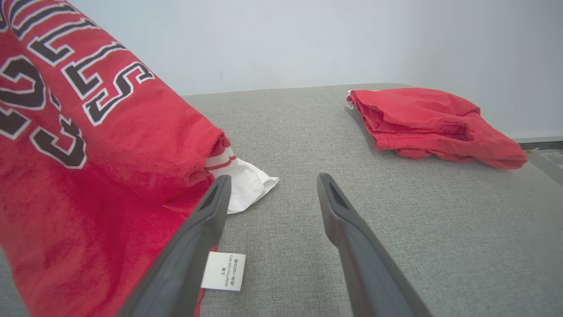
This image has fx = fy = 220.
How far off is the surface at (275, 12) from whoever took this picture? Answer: about 51.9 centimetres
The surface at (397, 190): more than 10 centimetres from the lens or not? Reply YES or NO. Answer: YES
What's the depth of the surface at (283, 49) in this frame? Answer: about 56.7 centimetres
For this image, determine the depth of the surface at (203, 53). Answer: about 56.5 centimetres
